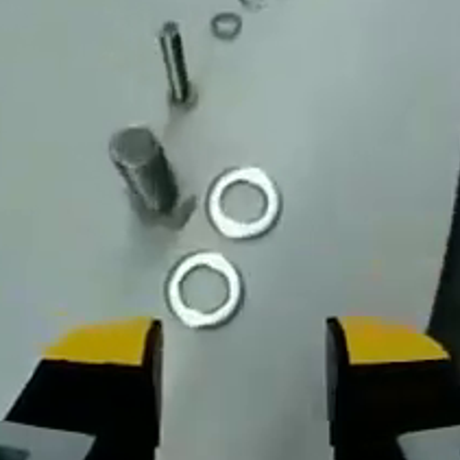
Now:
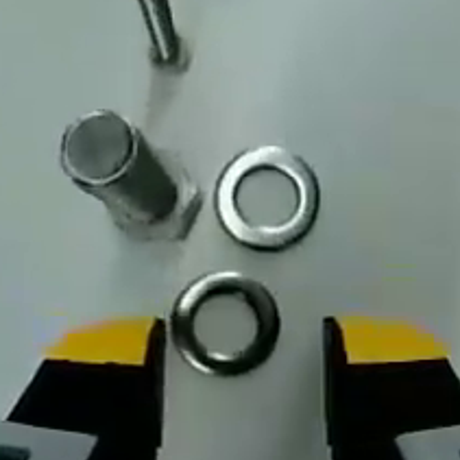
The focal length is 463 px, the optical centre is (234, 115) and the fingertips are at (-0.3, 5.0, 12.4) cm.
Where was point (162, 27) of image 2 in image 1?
[178, 77]
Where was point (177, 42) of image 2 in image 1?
[188, 87]
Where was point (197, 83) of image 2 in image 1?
[202, 120]
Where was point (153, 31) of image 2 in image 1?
[172, 79]
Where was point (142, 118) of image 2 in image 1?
[159, 140]
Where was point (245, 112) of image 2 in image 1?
[238, 144]
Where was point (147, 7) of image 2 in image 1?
[170, 64]
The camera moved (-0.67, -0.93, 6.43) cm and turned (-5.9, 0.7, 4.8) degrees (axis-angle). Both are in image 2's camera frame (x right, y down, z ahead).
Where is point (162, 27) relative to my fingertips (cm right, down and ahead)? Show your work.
Match in image 1: (178, 77)
Lens distortion: small
Without the rotation = (178, 77) rotated by (5.9, -0.7, -4.8) degrees = (166, 34)
Shift in y = 34 - 27 = 7 px, too small to triangulate
Depth by eye ≈ 15.5 cm
Right of the camera = (x - centre x) × depth / focal length = (162 - 234) × 15.5 / 463 = -2.4 cm
Down from the camera = (y - centre y) × depth / focal length = (27 - 115) × 15.5 / 463 = -2.9 cm
From the fingertips = (right, down, depth) - fingertips = (-2.4, -2.9, 15.5) - (-0.3, 5.0, 12.4) = (-2.1, -7.9, 3.1) cm
If I closed now, would that point be between the fingertips? no
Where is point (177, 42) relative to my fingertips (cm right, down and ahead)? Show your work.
Match in image 1: (188, 87)
Lens distortion: small
Without the rotation = (188, 87) rotated by (5.9, -0.7, -4.8) degrees = (178, 43)
Shift in x = 178 - 177 = 1 px, too small to triangulate
Depth by eye ≈ 17.0 cm
Right of the camera = (x - centre x) × depth / focal length = (177 - 234) × 17.0 / 463 = -2.1 cm
Down from the camera = (y - centre y) × depth / focal length = (42 - 115) × 17.0 / 463 = -2.7 cm
From the fingertips = (right, down, depth) - fingertips = (-2.1, -2.7, 17.0) - (-0.3, 5.0, 12.4) = (-1.8, -7.7, 4.6) cm
If I closed now, would that point be between the fingertips? no
